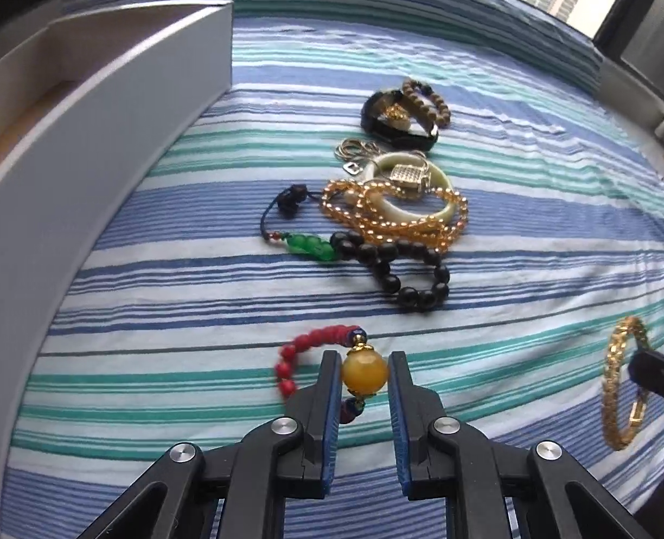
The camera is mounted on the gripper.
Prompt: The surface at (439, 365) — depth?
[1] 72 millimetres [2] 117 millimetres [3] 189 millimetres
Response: 3

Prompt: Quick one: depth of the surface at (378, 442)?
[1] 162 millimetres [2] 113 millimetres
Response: 1

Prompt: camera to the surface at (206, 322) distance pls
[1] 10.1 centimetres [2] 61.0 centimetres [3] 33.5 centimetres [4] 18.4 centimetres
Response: 4

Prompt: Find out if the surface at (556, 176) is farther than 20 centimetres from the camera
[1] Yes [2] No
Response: 1

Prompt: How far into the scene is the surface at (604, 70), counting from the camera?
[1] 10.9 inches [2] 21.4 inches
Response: 2

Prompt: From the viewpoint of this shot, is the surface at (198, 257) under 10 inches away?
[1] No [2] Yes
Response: 2

